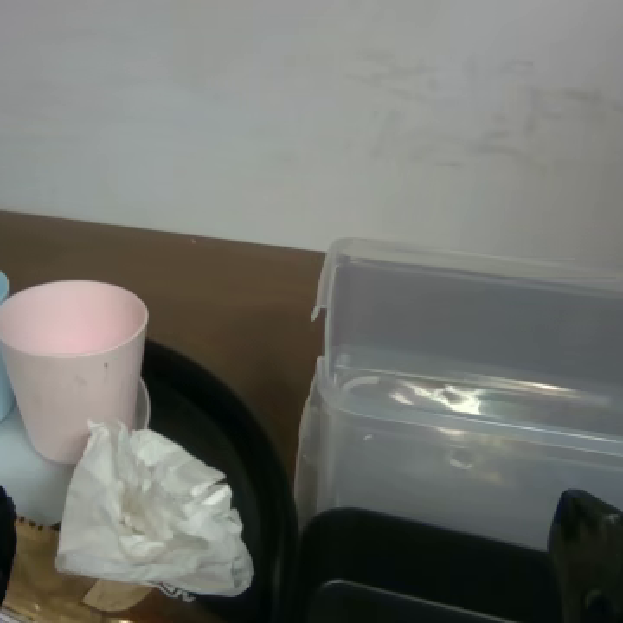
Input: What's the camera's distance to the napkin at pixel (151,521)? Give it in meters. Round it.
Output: Relative to the camera, the napkin at pixel (151,521) sits at a depth of 0.22 m.
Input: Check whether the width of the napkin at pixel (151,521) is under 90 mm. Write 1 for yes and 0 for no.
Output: 1
